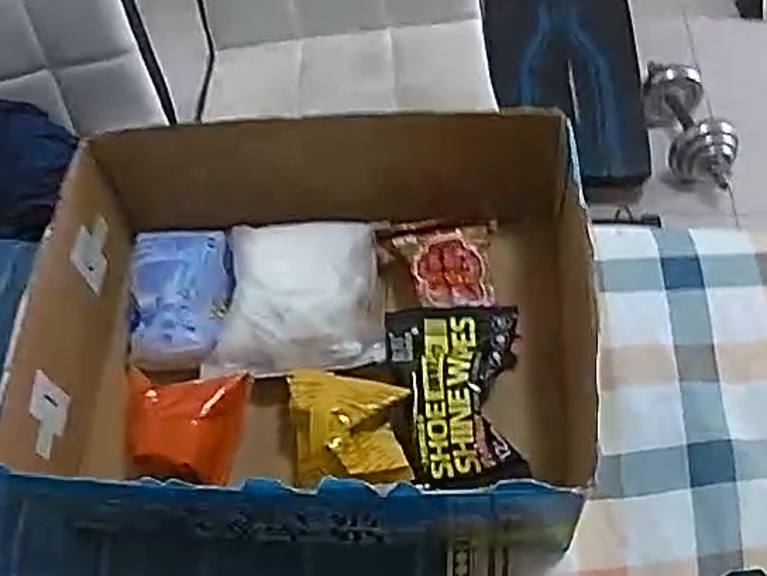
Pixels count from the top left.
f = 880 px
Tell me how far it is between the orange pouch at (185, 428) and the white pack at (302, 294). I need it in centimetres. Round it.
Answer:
around 12 cm
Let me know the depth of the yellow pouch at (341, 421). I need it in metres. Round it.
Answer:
around 0.56 m
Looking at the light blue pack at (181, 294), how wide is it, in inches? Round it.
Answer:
around 3 in
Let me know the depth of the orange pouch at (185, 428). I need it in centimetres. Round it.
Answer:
around 58 cm
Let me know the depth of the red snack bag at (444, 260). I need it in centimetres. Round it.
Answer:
around 62 cm
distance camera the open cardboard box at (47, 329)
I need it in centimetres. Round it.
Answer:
around 59 cm
